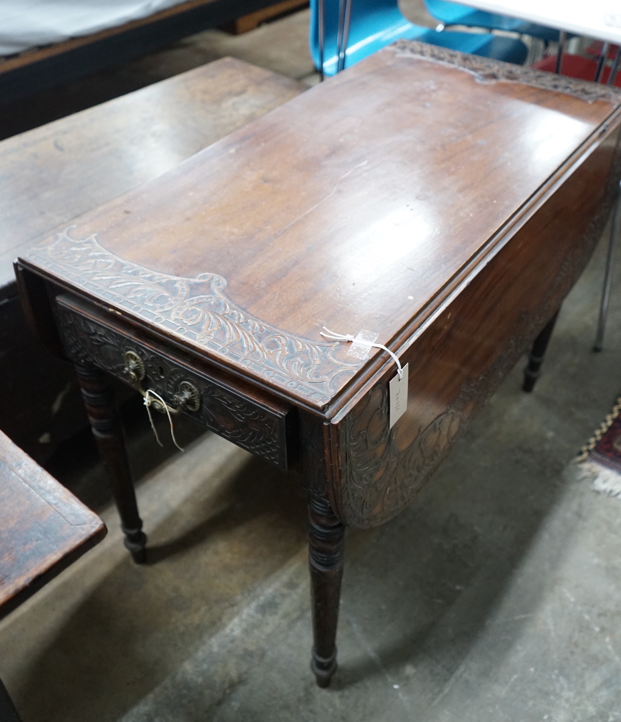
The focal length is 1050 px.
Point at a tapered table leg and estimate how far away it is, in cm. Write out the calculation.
Pixel: (113, 453)
Edge pixels: (89, 367), (142, 562)
Size in the image = √((142 − 89)² + (562 − 367)²) = 202 px
True size ≈ 38.1 cm
Depth = focal length × true size / size in the image = 1050 × 38.1 / 202 = 198.0 cm
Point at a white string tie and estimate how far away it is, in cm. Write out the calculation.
Pixel: (362, 343)
Edge pixels: (323, 327), (402, 369)
Size in the image = √((402 − 323)² + (369 − 327)²) = 89 px
True size ≈ 13.4 cm
Depth = focal length × true size / size in the image = 1050 × 13.4 / 89 = 158.1 cm
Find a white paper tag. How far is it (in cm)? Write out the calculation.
Pixel: (398, 396)
Edge pixels: (391, 428), (405, 364)
Size in the image = √((405 − 391)² + (428 − 364)²) = 66 px
True size ≈ 10.0 cm
Depth = focal length × true size / size in the image = 1050 × 10.0 / 66 = 159.1 cm
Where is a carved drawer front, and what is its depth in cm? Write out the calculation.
Pixel: (175, 382)
Edge pixels: (56, 313), (290, 449)
Size in the image = √((290 − 56)² + (449 − 313)²) = 271 px
True size ≈ 42.4 cm
Depth = focal length × true size / size in the image = 1050 × 42.4 / 271 = 164.3 cm
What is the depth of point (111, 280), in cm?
166.1
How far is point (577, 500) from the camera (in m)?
2.356
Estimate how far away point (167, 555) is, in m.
2.226
